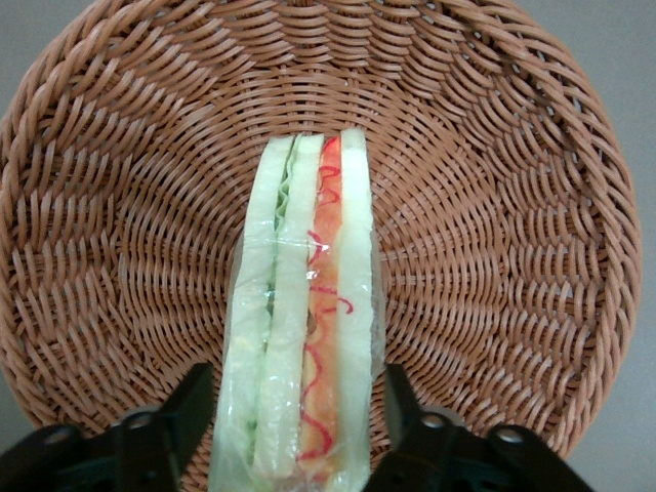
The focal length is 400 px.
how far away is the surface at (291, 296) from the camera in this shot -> roughly 13.7 cm
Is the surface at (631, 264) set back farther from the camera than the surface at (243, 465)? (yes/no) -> yes
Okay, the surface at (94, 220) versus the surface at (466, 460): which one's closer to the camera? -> the surface at (466, 460)
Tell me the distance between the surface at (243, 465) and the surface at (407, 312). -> roughly 12.8 cm
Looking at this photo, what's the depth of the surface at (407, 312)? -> roughly 21.9 cm
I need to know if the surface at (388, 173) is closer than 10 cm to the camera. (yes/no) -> no
